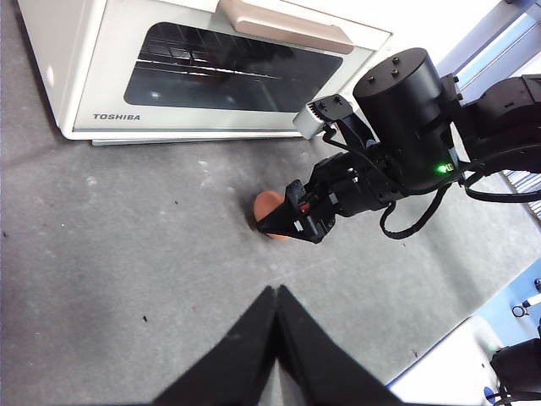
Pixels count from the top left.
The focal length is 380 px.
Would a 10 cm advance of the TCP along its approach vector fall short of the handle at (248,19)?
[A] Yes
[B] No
A

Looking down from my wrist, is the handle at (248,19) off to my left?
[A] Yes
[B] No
A

